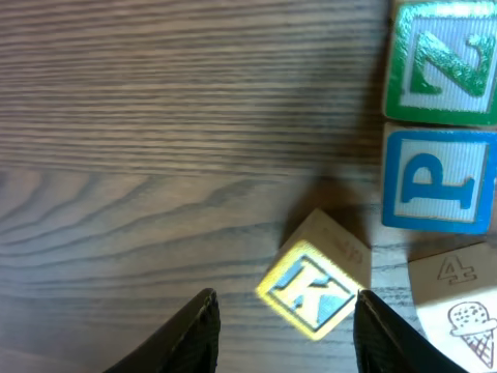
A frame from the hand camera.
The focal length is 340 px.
(1) In terms of width, is the blue-faced wooden letter cube at pixel [440, 162] smaller than 5.6 centimeters?
A) Yes
B) No
Solution: A)
(2) In the photo, compared with the blue-faced wooden letter cube at pixel [440, 162], is the whitish block at pixel [468, 302] down or up?
A) down
B) up
Solution: A)
(3) Please state how far the whitish block at pixel [468, 302] has to travel left/right, up/down and forward/back, in directions relative to the camera, to get to the green-faced cube at pixel [457, 36].
A) left 1.3 centimeters / up 7.4 centimeters / back 1.9 centimeters
B) left 1.3 centimeters / down 7.4 centimeters / back 1.9 centimeters
Solution: A)
(4) Keeping the camera still, which direction would the blue-faced wooden letter cube at pixel [440, 162] have to move to be centred left-to-right in the image? Choose left or right.
A) left
B) right
Solution: A)
